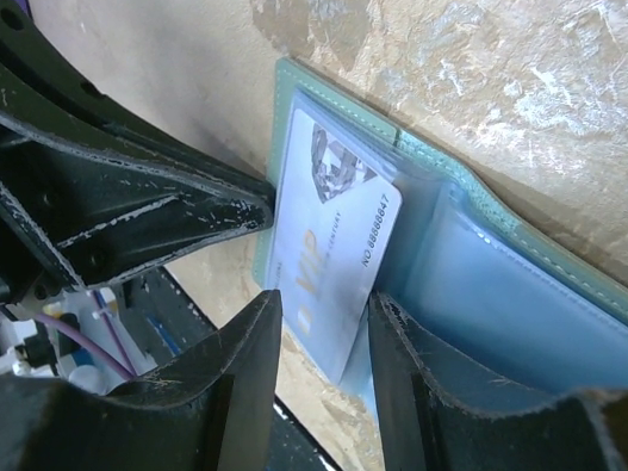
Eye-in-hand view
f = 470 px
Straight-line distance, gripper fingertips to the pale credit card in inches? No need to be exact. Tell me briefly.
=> About 1 in.
